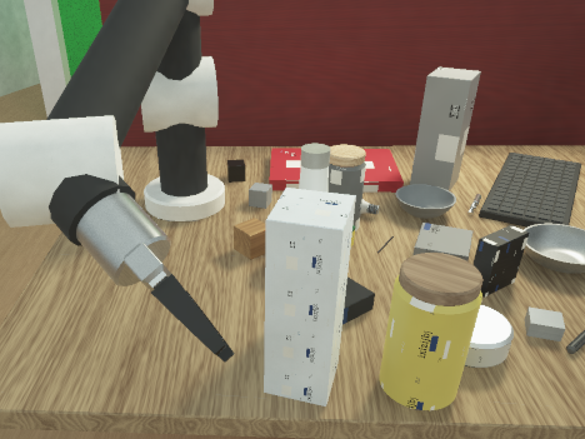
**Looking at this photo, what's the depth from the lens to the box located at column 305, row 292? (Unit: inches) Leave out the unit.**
20.3

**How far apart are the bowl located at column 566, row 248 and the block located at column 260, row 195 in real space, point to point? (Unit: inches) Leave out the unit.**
18.8

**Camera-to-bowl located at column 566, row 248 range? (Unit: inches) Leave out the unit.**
34.5

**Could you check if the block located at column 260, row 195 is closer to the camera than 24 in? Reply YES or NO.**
NO

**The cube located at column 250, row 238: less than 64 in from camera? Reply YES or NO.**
YES

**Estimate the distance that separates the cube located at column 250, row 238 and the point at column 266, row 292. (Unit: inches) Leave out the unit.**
11.5

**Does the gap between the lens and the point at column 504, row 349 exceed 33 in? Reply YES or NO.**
NO

